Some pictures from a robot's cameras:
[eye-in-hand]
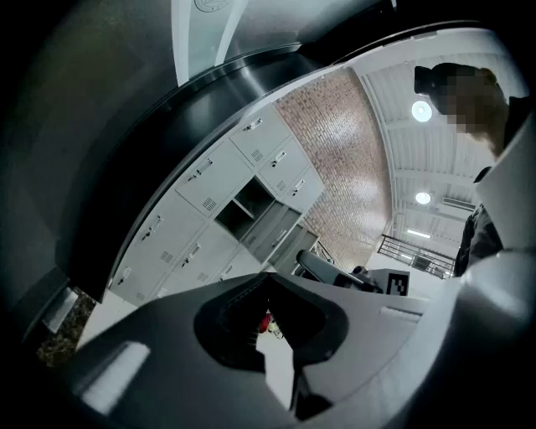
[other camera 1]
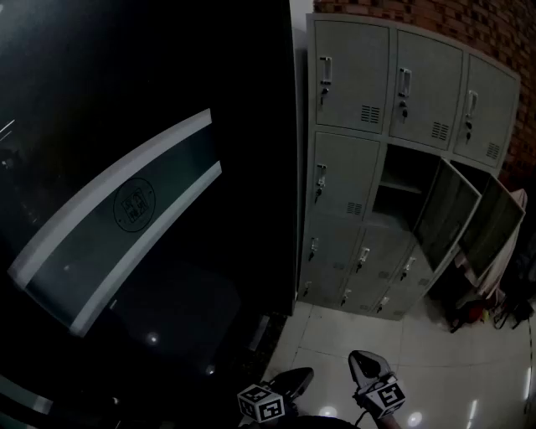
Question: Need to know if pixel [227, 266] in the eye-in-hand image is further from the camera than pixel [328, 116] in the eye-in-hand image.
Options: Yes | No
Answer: No

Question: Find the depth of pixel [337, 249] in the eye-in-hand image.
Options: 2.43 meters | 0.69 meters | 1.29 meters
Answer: 2.43 meters

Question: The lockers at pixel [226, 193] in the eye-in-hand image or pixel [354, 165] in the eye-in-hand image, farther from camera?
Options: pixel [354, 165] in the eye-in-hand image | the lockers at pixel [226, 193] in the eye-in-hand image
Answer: pixel [354, 165] in the eye-in-hand image

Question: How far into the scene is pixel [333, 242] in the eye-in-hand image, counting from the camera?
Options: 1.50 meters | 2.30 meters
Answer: 2.30 meters

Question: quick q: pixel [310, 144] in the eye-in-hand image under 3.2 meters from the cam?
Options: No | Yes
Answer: Yes

